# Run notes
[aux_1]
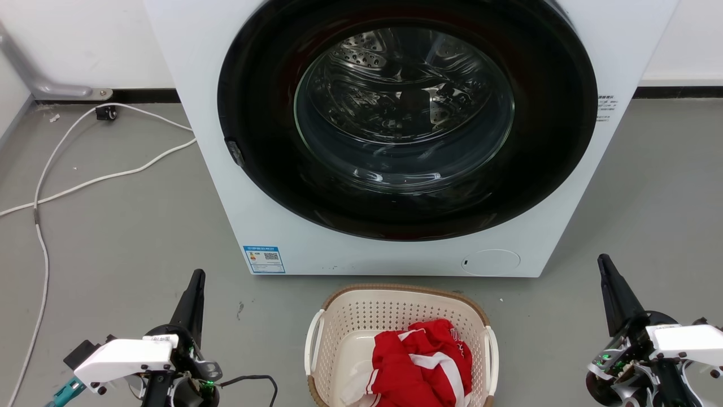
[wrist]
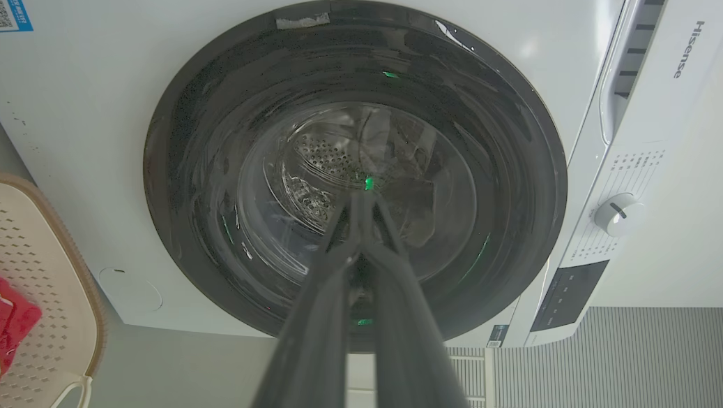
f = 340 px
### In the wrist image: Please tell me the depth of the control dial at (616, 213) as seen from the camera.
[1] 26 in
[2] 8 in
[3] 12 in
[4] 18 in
[4]

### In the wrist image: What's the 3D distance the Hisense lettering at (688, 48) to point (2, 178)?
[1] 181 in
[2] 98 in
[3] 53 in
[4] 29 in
[4]

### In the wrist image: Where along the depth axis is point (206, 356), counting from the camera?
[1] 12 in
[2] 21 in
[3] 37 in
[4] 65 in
[3]

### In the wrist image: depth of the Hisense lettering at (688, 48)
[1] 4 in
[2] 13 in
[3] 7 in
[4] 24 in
[2]

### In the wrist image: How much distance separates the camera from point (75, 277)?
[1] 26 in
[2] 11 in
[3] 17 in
[3]

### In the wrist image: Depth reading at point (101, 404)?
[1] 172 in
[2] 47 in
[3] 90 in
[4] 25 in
[4]

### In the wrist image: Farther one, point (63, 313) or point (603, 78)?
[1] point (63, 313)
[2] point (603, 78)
[1]

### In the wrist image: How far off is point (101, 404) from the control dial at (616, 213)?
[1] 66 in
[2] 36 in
[2]

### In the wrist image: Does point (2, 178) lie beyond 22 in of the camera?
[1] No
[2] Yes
[1]

